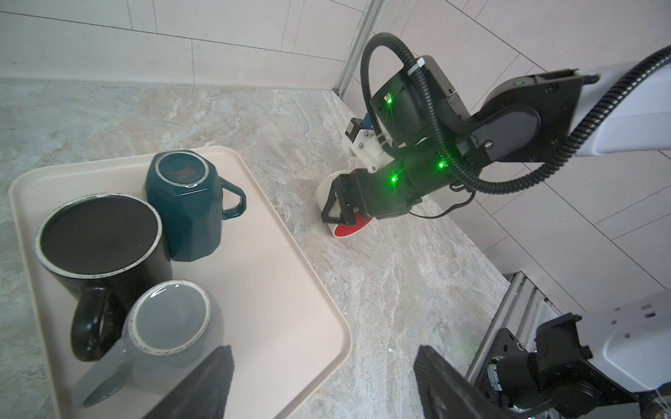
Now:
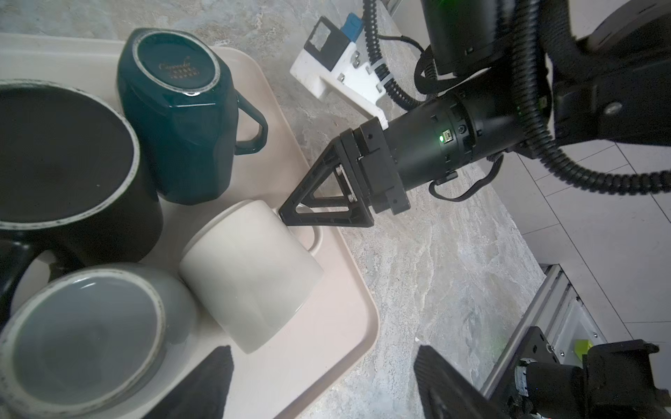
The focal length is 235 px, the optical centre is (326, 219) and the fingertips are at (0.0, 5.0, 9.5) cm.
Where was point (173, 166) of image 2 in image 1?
[180, 233]
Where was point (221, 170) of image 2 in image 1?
[213, 232]
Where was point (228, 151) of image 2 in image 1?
[217, 218]
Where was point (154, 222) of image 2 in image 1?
[167, 274]
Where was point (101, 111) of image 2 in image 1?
[137, 204]
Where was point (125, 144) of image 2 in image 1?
[152, 220]
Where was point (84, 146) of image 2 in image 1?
[128, 225]
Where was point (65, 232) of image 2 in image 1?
[121, 278]
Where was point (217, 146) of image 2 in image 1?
[210, 216]
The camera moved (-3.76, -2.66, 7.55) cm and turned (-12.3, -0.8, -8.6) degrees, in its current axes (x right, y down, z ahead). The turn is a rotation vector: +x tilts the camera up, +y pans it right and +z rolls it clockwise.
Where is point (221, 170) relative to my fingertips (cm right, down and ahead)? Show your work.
Same point in image 1: (213, 232)
Lens distortion: small
With the camera's turn undone = (213, 232) rotated by (12.3, 0.8, 8.6) degrees = (218, 164)
Parallax in y = 164 - 170 = -6 px, too small to triangulate
Depth by eye: about 20.1 cm
Right of the camera: about -9.0 cm
Down from the camera: about -3.9 cm
From the fingertips = (right, down, depth) - fingertips = (-9.0, -3.9, 20.1) - (0.0, 5.0, 9.5) = (-9.0, -8.9, 10.6) cm
Between the fingers? no
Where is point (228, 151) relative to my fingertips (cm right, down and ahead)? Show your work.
Same point in image 1: (217, 218)
Lens distortion: small
With the camera's turn undone = (217, 218) rotated by (12.3, 0.8, 8.6) degrees = (223, 150)
Parallax in x = 223 - 228 = -5 px, too small to triangulate
Depth by eye: about 19.0 cm
Right of the camera: about -7.9 cm
Down from the camera: about -5.2 cm
From the fingertips = (right, down, depth) - fingertips = (-7.9, -5.2, 19.0) - (0.0, 5.0, 9.5) = (-7.9, -10.2, 9.5) cm
Between the fingers? no
